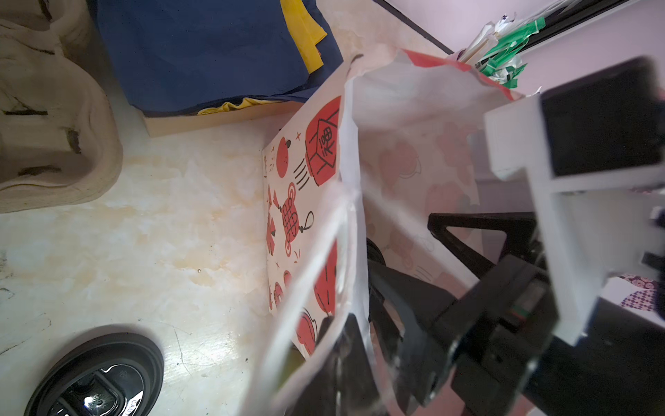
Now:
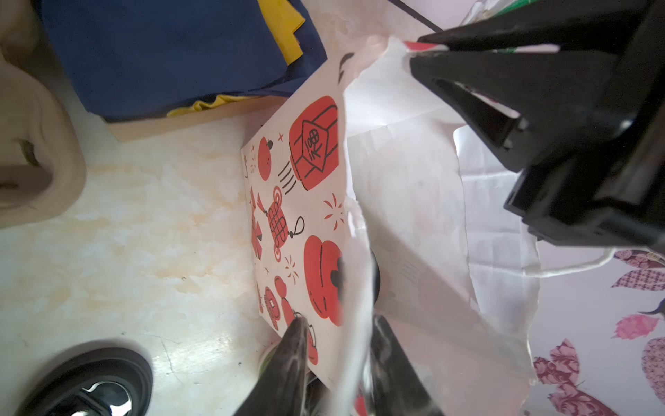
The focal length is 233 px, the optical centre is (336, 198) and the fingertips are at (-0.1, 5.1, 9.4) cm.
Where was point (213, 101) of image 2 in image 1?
[240, 103]
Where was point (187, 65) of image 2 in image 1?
[219, 69]
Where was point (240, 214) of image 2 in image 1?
[255, 212]
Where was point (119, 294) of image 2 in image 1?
[139, 281]
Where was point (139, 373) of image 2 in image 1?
[152, 360]
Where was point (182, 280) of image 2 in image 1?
[198, 272]
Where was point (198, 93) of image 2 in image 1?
[226, 95]
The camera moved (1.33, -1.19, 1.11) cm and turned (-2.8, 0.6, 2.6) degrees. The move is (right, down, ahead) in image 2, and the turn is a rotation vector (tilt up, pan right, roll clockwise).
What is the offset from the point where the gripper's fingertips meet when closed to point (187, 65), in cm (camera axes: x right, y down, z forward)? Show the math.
In image 1: (219, 69)
Lens distortion: small, but non-square pixels can throw off triangulation
Estimated depth ≈ 23.1 cm
Right of the camera ≈ -14.8 cm
Down from the camera ≈ -12.4 cm
Offset = (right, down, depth) − fingertips = (-14.8, -12.4, 23.1) − (-0.1, 5.1, 9.4) = (-14.7, -17.5, 13.7) cm
Between the fingers? no
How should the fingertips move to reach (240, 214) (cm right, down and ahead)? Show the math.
In image 1: (255, 212)
Lens distortion: small
Without the rotation = (255, 212) rotated by (2.8, -0.6, -2.6) degrees = (253, 204)
Disparity in x = 253 − 240 = 13 px
Pixels from centre = 253 − 336 = -83 px
Depth = (focal length × move right − pixels from centre × move ahead) / disparity = (233 × 1.33 − (-83) × 1.11) / 13 = (309.89 − (-92.13)) / 13 = 402.02 / 13 = 30.9 cm
Right of the camera = (x − centre x) × depth / focal length = (240 − 336) × 30.9 / 233 = -12.7 cm
Down from the camera = (y − centre y) × depth / focal length = (214 − 198) × 30.9 / 233 = 2.1 cm
Offset = (right, down, depth) − fingertips = (-12.7, 2.1, 30.9) − (-0.1, 5.1, 9.4) = (-12.6, -3.0, 21.5) cm
Between the fingers? no
